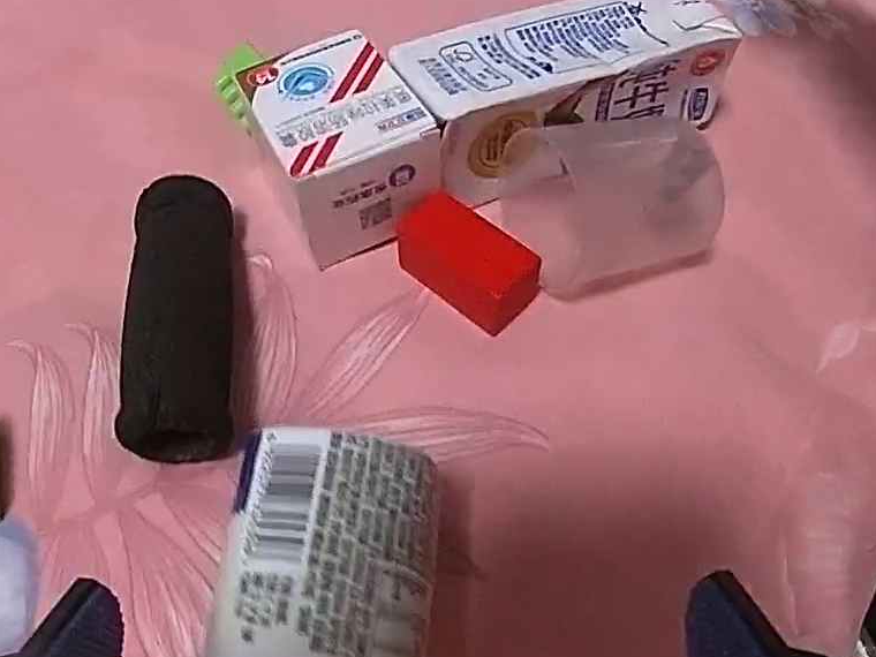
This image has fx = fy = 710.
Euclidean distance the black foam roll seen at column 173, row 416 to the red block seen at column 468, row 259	90 mm
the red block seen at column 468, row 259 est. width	27 mm
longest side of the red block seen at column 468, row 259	44 mm
